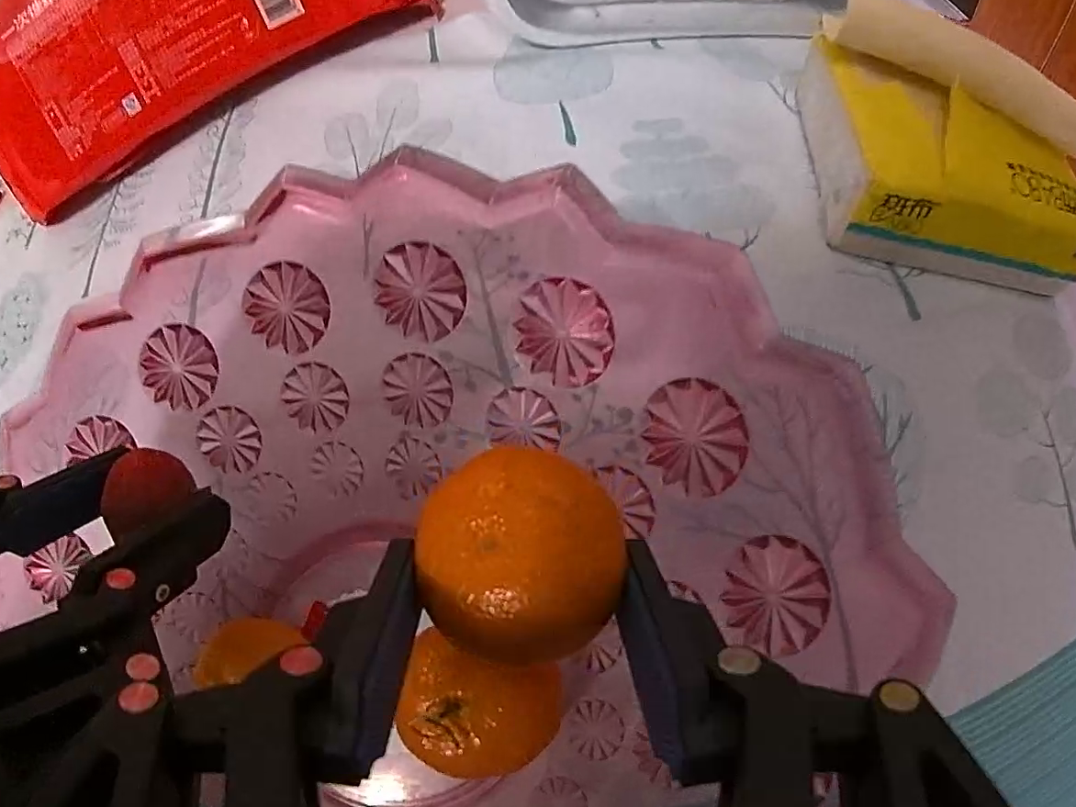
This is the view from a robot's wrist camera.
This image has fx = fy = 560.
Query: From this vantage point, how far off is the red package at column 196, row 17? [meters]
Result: 0.212
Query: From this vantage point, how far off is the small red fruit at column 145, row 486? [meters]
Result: 0.130
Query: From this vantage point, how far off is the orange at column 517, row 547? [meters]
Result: 0.099
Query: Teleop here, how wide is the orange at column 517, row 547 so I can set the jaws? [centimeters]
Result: 4.1
